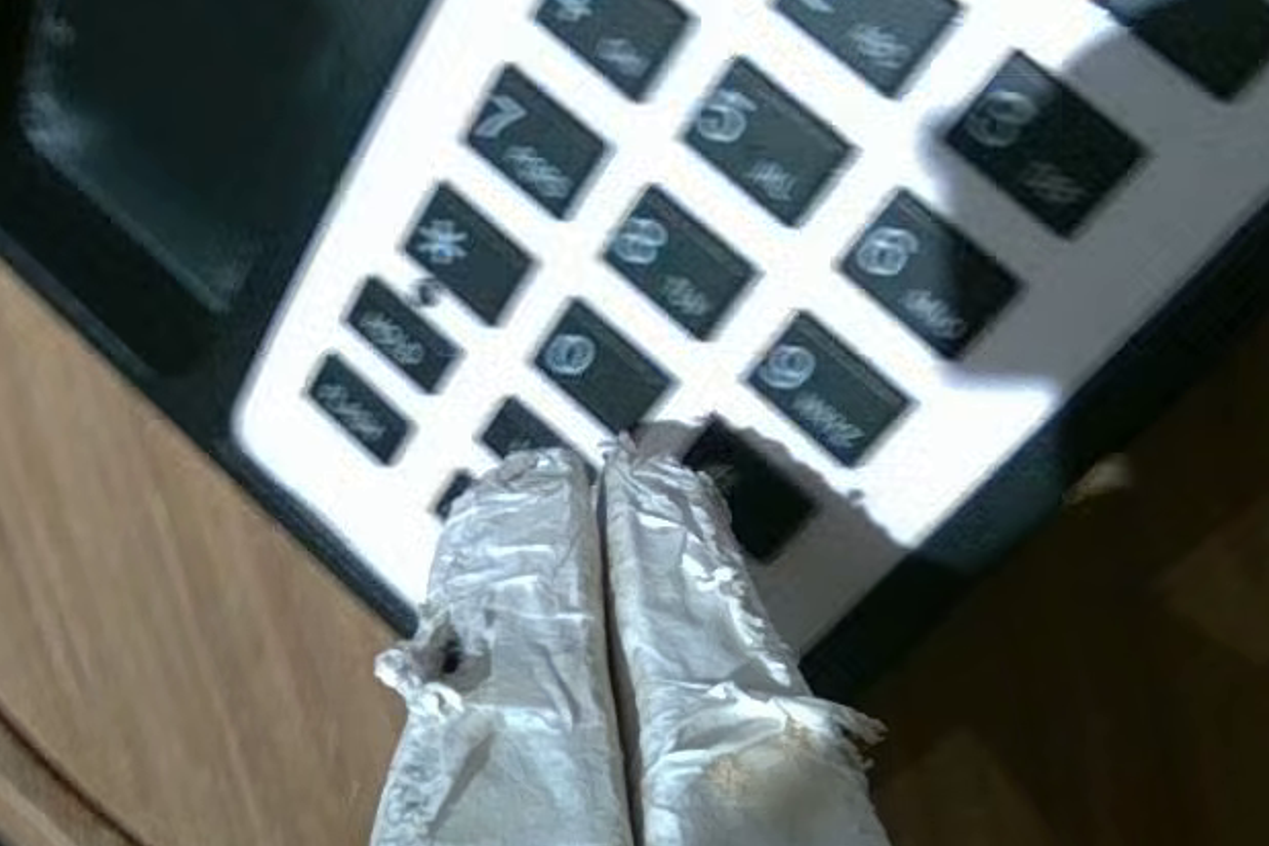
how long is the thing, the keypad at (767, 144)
About 14 millimetres.
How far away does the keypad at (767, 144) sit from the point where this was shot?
About 123 millimetres.
